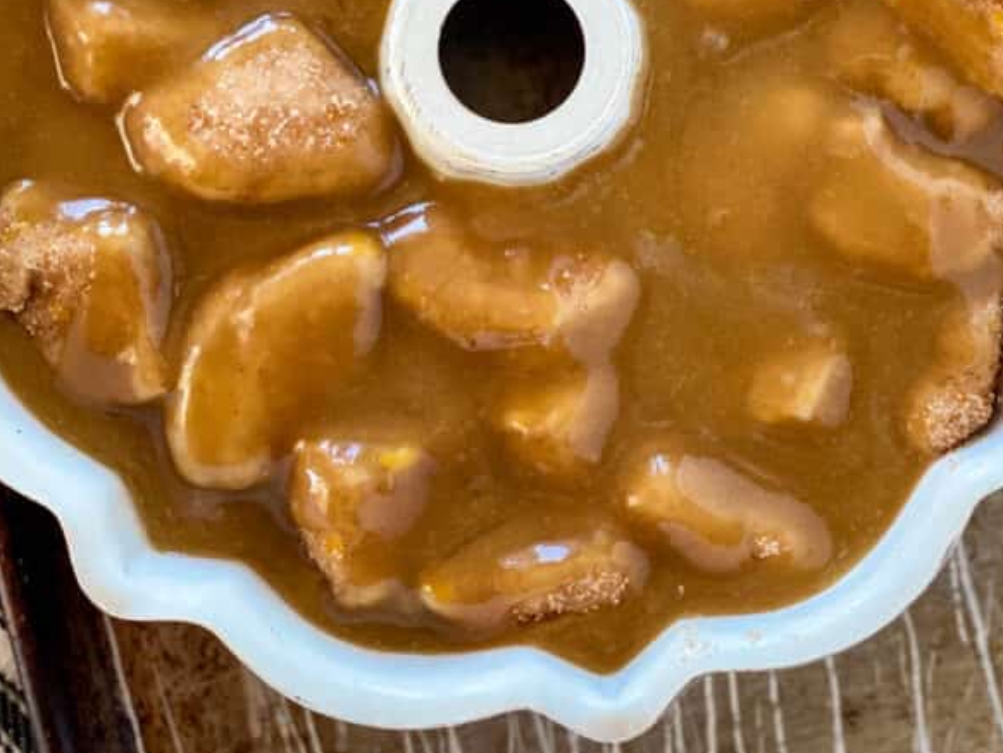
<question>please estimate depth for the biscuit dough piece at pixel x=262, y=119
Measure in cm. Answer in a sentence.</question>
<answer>It's about 52.5 cm away.</answer>
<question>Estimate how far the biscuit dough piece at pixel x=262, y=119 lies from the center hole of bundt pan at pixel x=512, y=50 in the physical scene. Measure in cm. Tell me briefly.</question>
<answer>Best guess: 6.8 cm.</answer>
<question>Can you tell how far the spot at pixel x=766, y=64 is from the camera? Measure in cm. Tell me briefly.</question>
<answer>53.9 cm or so.</answer>
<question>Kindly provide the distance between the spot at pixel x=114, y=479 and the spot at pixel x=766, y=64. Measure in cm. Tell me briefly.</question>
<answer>14.9 cm</answer>
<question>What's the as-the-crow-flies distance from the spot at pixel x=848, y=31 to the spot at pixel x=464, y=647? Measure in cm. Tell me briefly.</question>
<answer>Straight line: 14.0 cm.</answer>
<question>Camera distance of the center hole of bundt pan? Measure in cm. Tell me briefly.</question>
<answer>57.1 cm.</answer>
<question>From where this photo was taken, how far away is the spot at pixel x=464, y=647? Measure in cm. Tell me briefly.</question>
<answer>53.5 cm from the camera.</answer>
